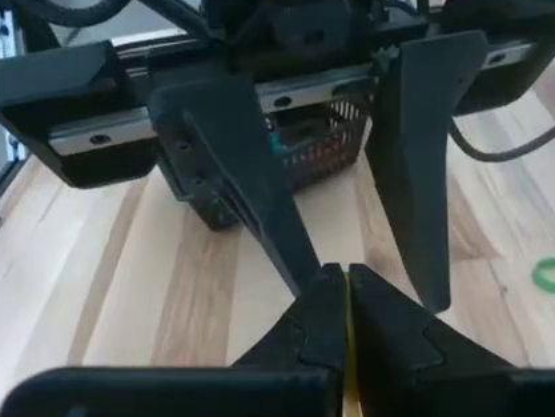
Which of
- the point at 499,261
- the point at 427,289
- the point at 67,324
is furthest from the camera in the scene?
the point at 67,324

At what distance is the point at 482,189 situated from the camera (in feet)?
1.008

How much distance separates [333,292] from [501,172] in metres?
0.282

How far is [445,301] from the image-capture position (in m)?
0.118

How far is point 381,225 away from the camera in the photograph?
11.87 inches

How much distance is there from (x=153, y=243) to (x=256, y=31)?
0.747ft

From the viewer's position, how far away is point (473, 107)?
178 millimetres

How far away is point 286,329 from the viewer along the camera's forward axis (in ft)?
0.230

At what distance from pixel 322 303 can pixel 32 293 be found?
0.300 meters

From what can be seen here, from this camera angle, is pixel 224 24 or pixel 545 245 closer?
pixel 224 24

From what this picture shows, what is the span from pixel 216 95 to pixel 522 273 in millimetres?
224

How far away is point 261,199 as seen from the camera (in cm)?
12.2

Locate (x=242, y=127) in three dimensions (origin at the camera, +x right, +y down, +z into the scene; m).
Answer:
(-0.009, -0.023, 0.122)

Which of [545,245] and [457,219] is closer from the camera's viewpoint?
[545,245]

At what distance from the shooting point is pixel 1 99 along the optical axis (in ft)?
0.388

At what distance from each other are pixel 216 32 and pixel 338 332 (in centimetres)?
10.4

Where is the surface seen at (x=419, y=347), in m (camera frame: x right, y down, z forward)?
(0.021, 0.021, 0.064)

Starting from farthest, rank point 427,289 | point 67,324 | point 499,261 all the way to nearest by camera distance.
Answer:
point 67,324 > point 499,261 > point 427,289

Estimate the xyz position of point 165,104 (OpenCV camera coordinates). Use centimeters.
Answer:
(-3.0, -2.8, 11.8)

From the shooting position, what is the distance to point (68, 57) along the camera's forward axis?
4.85 inches

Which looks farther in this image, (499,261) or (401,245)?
(499,261)

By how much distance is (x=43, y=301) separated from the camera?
12.15 inches
